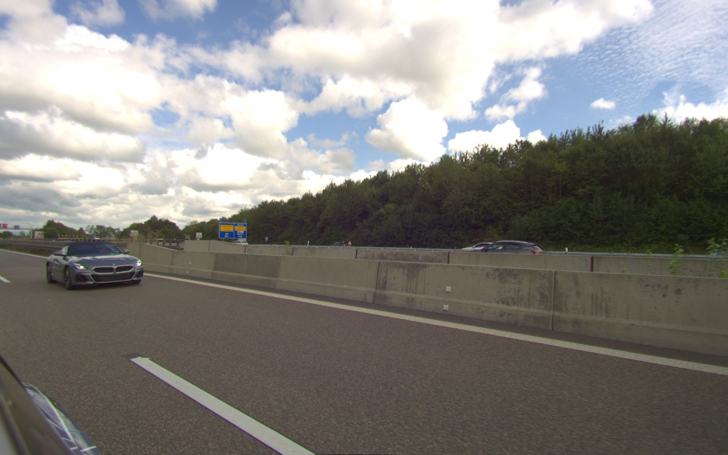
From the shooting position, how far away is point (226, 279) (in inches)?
473

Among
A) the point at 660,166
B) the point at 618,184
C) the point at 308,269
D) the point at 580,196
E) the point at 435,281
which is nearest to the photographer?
the point at 435,281

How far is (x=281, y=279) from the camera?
10.2 meters

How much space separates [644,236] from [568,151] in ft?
53.6

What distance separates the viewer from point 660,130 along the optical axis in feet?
151

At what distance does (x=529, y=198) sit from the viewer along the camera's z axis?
56.7 metres

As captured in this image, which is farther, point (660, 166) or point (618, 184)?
point (618, 184)

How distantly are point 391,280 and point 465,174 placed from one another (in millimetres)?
52763

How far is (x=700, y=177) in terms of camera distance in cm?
3782

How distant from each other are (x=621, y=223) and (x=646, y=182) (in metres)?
4.88

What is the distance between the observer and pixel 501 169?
2443 inches

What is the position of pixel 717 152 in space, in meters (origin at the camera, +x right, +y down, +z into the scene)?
(35.16, -6.96, 37.02)

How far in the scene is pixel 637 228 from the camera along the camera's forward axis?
40.1 metres

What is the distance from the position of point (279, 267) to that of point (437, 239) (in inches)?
2052

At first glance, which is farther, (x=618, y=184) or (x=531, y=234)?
(x=531, y=234)

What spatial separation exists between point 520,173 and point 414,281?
2070 inches

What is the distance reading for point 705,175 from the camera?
37.6 m

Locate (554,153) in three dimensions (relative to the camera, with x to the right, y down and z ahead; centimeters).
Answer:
(2810, -1011, 5416)

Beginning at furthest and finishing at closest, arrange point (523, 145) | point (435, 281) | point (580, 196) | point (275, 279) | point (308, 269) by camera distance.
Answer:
point (523, 145) → point (580, 196) → point (275, 279) → point (308, 269) → point (435, 281)

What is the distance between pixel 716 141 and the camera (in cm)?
3960

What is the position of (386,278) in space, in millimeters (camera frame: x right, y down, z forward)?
(580, 1060, 7899)

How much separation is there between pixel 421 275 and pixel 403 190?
71.5 metres

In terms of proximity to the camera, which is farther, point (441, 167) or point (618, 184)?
point (441, 167)
